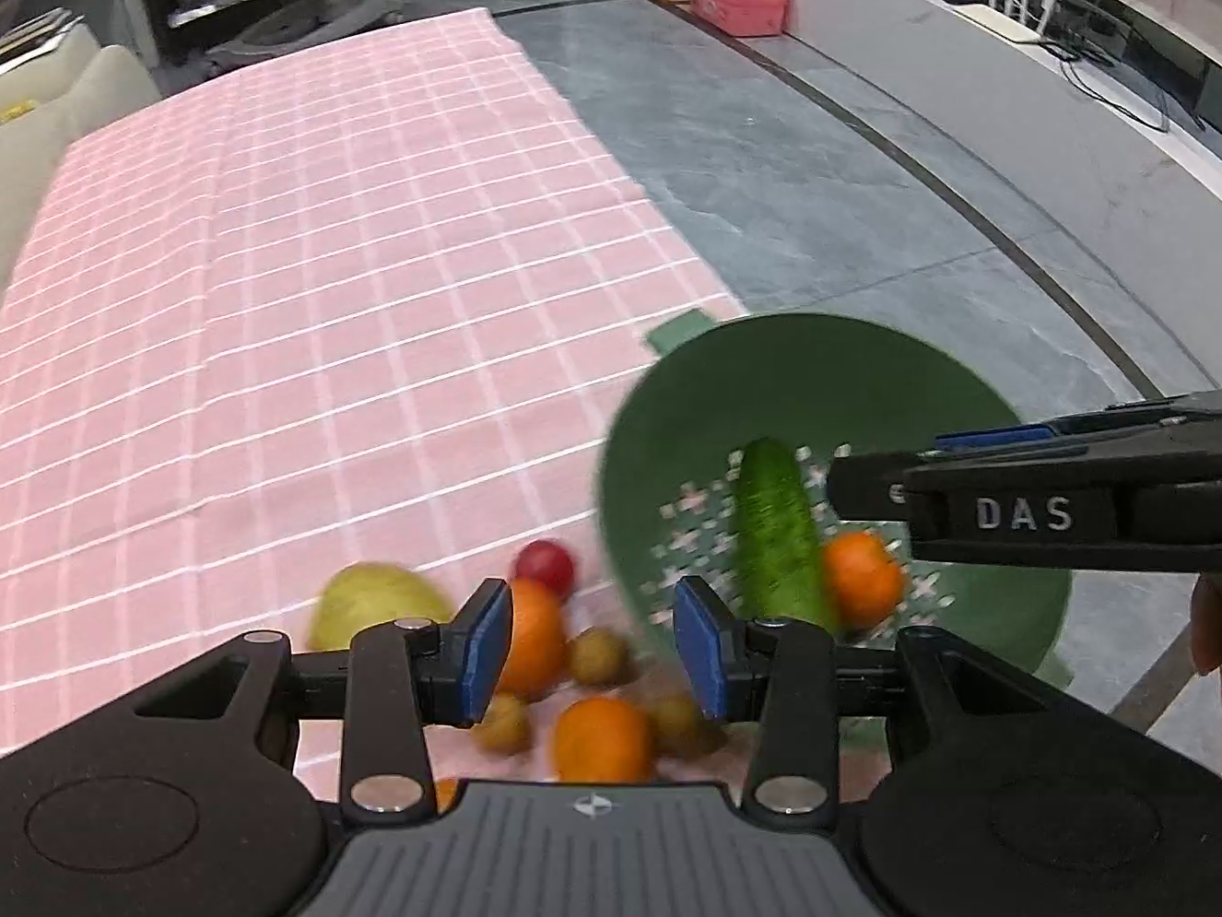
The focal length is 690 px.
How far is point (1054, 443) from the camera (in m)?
0.110
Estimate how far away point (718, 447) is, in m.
0.331
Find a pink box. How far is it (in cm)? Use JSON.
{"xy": [741, 0], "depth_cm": 166.1}
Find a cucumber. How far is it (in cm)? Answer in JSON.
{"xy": [773, 534], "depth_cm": 26.7}
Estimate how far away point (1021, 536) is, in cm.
10.8
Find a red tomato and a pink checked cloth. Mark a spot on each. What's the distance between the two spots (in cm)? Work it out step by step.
Red tomato: at (545, 564), depth ≈ 29.4 cm
Pink checked cloth: at (312, 276), depth ≈ 45.7 cm
Gap in the image plane ≈ 24.7 cm
Depth gap = 45.7 - 29.4 = 16.3 cm
Distance = √(gap in the image plane² + depth gap²) = √(24.7² + 16.3²) = 29.6 cm
